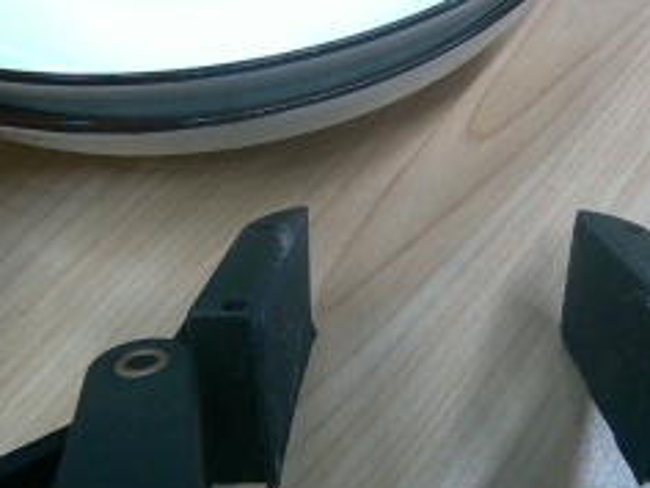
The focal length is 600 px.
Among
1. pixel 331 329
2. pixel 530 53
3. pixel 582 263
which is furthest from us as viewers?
pixel 530 53

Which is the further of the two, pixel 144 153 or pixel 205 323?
pixel 144 153

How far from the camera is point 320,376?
10.5cm

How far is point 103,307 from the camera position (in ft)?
0.38

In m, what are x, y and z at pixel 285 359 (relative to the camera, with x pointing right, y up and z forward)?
(-0.005, -0.015, 0.080)

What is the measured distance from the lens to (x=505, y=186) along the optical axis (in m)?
0.12

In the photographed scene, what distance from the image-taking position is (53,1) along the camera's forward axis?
142 millimetres

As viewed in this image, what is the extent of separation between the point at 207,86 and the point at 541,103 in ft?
0.26

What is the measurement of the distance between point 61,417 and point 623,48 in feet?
0.47

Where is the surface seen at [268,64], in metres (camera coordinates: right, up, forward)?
(-0.008, 0.025, 0.086)

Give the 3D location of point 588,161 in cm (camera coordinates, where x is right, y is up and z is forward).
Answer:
(5.6, 1.8, 12.2)

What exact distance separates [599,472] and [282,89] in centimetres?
7.9

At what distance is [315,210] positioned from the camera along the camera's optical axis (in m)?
0.12

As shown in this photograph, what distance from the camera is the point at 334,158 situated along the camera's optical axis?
0.418 feet

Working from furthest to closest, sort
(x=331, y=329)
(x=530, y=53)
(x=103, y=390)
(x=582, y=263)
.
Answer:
(x=530, y=53) → (x=331, y=329) → (x=582, y=263) → (x=103, y=390)

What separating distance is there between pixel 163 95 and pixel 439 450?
70 millimetres

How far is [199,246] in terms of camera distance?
4.70 inches

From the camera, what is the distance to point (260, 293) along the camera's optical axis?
7.3 centimetres

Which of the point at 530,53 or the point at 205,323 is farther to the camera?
the point at 530,53

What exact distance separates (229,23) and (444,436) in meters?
0.10

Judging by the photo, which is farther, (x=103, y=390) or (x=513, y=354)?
(x=513, y=354)

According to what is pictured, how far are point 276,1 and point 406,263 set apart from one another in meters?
0.07

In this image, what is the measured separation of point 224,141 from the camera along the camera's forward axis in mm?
101
